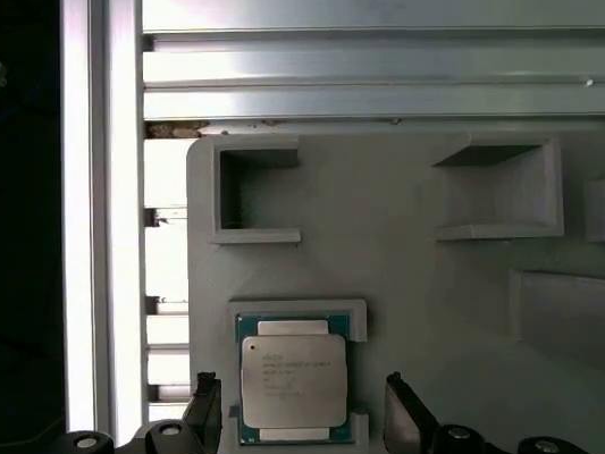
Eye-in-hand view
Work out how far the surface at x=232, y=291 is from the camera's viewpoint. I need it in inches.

around 7.7in

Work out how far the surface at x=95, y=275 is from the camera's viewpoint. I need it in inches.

around 7.8in

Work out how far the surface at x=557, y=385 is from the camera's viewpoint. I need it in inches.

around 7.9in

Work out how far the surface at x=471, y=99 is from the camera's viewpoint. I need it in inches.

around 8.3in

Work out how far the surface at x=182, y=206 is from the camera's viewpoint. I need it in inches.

around 7.9in

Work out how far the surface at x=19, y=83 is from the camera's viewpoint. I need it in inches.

around 39.3in

